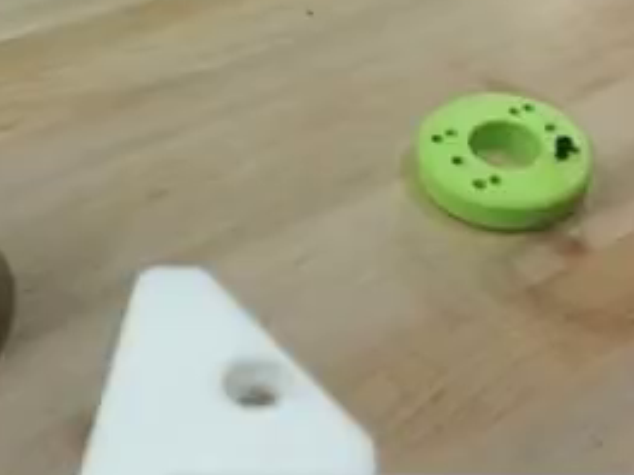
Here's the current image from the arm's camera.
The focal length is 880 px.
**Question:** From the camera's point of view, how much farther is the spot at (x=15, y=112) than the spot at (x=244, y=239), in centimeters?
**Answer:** 7 centimetres

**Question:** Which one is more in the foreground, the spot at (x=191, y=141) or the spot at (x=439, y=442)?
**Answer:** the spot at (x=439, y=442)

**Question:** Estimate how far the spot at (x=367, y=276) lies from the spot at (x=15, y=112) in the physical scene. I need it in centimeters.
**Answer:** 23 centimetres

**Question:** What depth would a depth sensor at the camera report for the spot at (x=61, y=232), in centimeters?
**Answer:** 43 centimetres

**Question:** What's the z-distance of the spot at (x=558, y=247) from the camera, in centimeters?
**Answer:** 42 centimetres

